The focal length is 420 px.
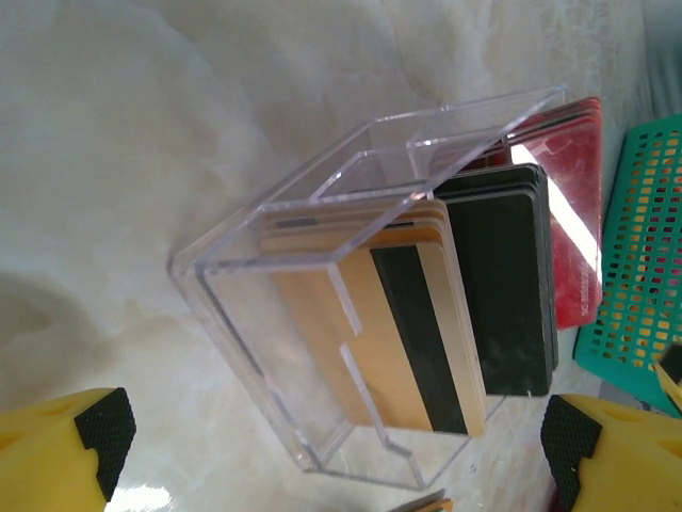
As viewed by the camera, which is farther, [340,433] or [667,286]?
[667,286]

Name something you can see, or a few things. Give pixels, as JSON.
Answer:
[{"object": "clear plastic box", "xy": [309, 320]}]

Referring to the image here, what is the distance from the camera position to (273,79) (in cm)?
12.8

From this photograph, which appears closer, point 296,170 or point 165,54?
point 165,54

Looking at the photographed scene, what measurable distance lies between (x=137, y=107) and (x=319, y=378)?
113mm

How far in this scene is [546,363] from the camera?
0.14 metres

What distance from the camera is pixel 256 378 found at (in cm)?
14.1

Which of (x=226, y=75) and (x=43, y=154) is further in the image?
(x=226, y=75)

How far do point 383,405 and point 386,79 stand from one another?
0.12 m

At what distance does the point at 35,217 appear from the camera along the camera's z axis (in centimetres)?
9.0

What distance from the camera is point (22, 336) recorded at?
91 millimetres

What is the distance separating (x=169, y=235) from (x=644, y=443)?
111 millimetres

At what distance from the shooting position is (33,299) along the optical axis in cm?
9.2

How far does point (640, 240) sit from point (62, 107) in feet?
1.68

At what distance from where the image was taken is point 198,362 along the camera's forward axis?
12.4 centimetres

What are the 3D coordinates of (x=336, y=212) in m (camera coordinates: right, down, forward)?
(0.001, -0.013, 0.114)

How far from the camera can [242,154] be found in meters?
0.12

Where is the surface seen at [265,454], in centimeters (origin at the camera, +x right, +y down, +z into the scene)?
(-2.4, 7.0, 15.0)
